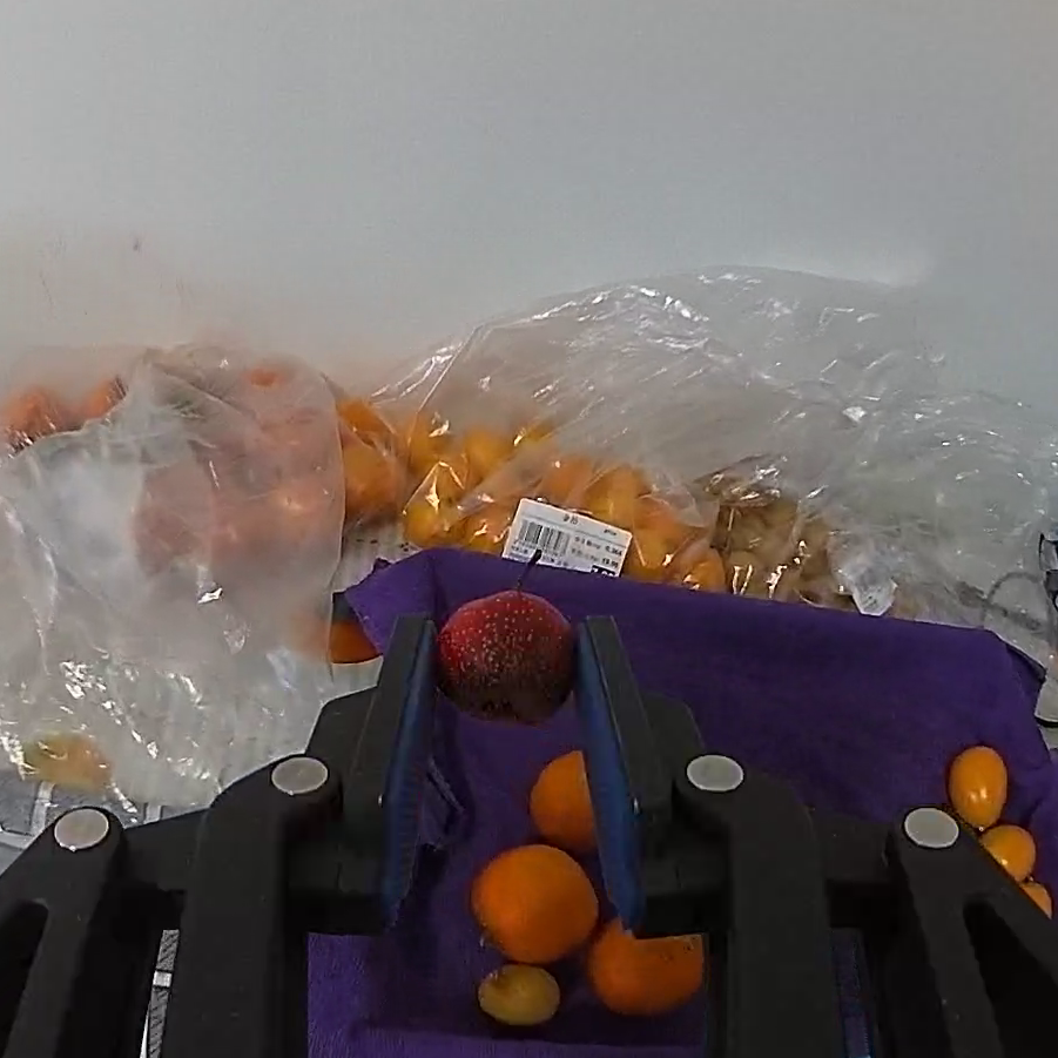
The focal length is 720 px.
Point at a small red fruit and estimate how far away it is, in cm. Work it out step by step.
Location: (504, 647)
Edge pixels: (499, 718), (512, 590)
Apparent span = √((512 − 499)² + (718 − 590)²) = 129 px
Real span ≈ 2.2 cm
Distance = focal length × real span ÷ apparent span = 720 × 2.2 ÷ 129 = 12.3 cm
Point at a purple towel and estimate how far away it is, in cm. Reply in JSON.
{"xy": [850, 706], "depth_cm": 32.2}
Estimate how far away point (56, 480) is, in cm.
25.1
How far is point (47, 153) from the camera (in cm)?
31.2
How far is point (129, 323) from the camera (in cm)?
37.5
